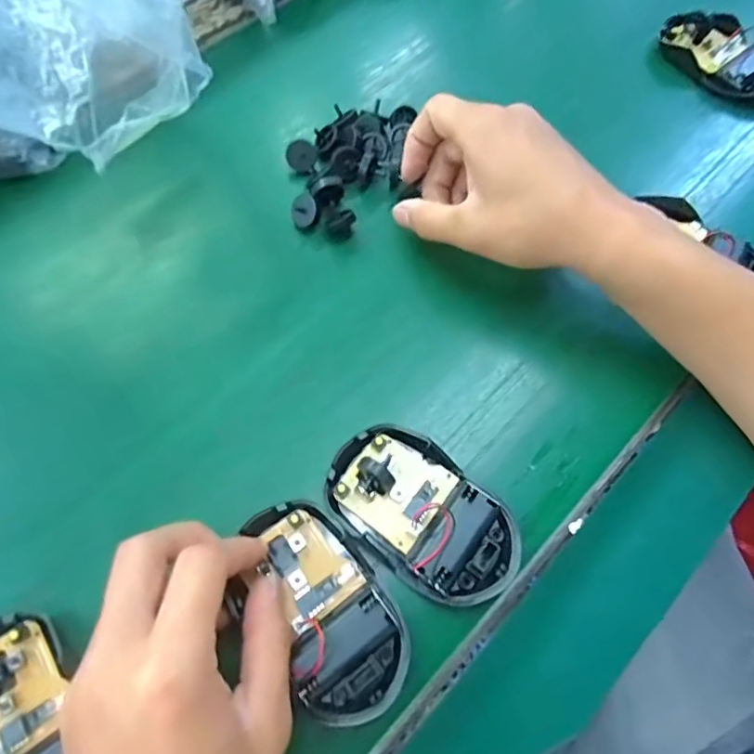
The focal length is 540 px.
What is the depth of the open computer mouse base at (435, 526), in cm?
25.8
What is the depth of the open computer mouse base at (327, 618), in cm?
24.3
